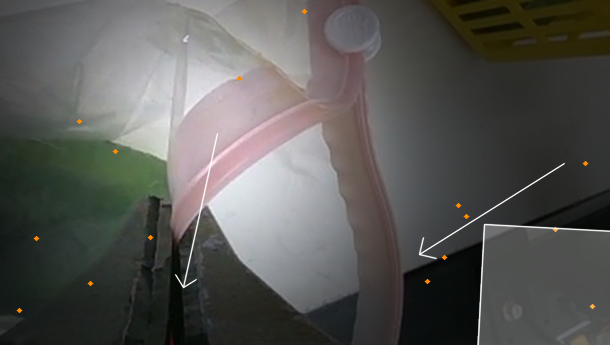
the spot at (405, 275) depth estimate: 50.2cm
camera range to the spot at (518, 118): 57.2cm
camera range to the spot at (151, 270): 10.2cm
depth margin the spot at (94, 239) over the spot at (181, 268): 15.9cm
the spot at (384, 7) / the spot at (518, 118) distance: 14.4cm
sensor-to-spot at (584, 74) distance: 62.2cm
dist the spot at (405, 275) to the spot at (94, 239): 27.7cm
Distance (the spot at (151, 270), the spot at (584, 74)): 58.1cm
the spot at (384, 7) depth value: 50.0cm
